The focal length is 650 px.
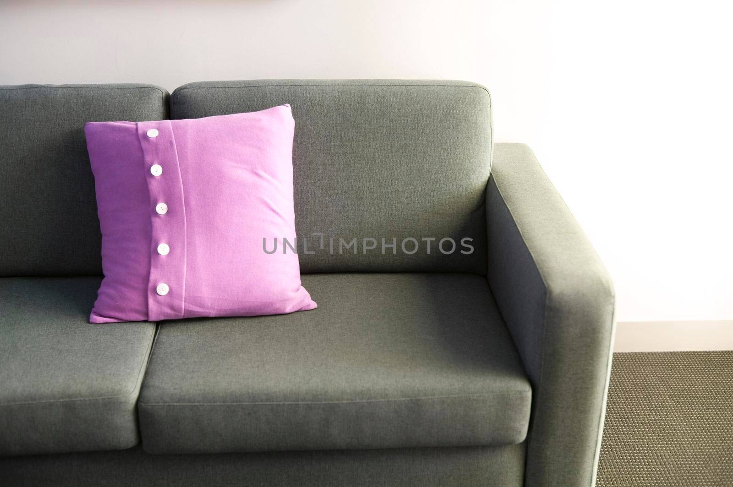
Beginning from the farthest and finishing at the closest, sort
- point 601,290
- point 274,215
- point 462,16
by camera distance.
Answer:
point 462,16
point 274,215
point 601,290

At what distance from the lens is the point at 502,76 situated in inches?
80.3

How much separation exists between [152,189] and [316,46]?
74 centimetres

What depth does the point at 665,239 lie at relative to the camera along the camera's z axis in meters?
2.21

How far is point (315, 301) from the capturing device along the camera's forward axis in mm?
1684

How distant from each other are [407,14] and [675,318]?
1398 mm

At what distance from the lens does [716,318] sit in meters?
2.30

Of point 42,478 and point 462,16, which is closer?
point 42,478

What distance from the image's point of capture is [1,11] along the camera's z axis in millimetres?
1922

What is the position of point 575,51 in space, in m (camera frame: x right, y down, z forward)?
(0.64, -0.59, 2.00)

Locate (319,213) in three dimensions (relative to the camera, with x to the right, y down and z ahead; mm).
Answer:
(-130, -83, 1786)

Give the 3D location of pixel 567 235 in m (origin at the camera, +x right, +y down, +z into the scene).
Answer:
(0.45, -0.02, 1.46)

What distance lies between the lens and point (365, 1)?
1955mm

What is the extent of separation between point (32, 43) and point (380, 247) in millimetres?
1218

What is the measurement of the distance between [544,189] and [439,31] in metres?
0.63

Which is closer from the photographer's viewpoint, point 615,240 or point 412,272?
point 412,272

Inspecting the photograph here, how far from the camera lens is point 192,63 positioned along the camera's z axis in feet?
6.56

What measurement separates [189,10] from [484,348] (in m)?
1.31

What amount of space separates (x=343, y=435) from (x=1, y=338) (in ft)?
2.67

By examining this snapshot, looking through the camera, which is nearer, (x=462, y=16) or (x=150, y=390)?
(x=150, y=390)

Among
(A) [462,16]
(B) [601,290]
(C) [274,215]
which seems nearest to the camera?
(B) [601,290]

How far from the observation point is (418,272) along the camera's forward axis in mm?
1845

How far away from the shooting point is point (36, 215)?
1756 millimetres
